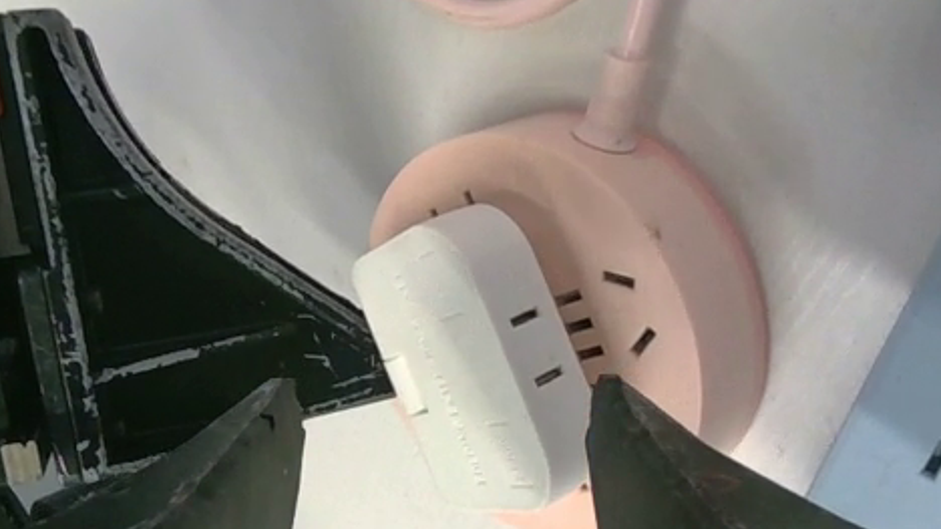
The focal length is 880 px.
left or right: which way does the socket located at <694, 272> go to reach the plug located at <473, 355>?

left

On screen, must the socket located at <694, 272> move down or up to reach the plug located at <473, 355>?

down

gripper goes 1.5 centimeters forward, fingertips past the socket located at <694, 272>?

no

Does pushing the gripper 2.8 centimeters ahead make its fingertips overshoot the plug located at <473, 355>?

yes

